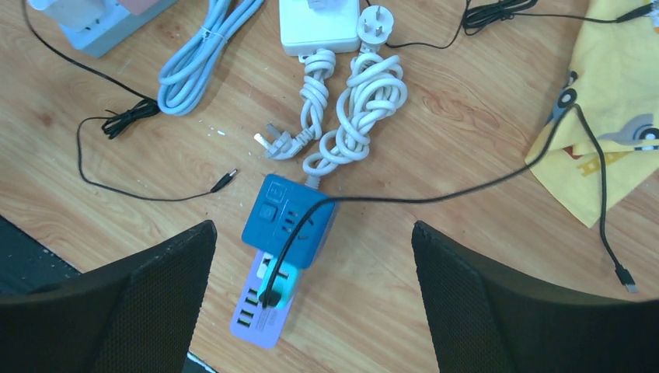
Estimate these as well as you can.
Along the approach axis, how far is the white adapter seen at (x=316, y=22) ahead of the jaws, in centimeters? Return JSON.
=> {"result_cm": 24.6}
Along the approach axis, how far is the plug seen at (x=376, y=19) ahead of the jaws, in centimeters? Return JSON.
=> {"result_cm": 23.2}
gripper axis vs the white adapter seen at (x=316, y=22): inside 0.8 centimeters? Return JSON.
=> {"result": false}
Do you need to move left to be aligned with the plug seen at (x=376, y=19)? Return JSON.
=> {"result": false}
